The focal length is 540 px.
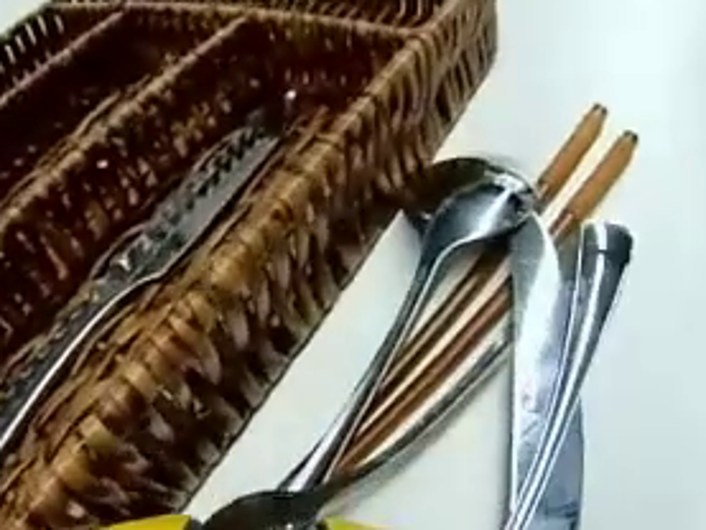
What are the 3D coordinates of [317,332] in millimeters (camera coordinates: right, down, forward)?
(-11, 21, 169)

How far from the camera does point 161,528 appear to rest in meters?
0.09

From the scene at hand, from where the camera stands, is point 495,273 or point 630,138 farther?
point 630,138

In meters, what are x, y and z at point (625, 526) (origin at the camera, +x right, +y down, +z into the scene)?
(0.078, 0.071, 0.123)

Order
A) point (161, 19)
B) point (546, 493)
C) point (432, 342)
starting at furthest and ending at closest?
point (161, 19) → point (432, 342) → point (546, 493)

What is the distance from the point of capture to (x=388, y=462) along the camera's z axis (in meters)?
0.14

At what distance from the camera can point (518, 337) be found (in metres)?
0.16

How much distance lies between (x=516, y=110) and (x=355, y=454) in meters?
0.16

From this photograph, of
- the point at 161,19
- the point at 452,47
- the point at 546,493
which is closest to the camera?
the point at 546,493

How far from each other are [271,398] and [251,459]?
0.02 metres

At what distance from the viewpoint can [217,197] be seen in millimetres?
198

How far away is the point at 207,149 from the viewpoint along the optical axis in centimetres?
21.6

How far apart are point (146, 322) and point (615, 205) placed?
17.7 centimetres

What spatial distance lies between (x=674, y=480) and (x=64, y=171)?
216 mm

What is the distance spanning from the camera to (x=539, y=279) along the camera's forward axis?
0.17 meters

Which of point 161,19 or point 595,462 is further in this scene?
point 161,19

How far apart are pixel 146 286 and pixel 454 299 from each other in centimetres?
10.4

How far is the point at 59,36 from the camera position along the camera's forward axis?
0.28 m

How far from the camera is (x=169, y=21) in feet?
0.78

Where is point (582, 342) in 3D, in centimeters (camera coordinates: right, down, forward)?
(7.3, 2.4, 15.7)

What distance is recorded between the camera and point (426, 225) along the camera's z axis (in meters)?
0.18

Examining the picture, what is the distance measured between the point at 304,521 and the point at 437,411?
51mm

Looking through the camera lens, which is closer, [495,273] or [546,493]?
[546,493]
